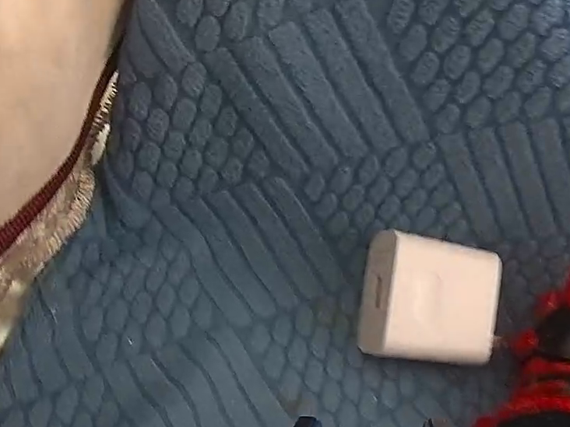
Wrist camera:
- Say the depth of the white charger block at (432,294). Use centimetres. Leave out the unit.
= 23.9
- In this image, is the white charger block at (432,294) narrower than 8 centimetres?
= yes
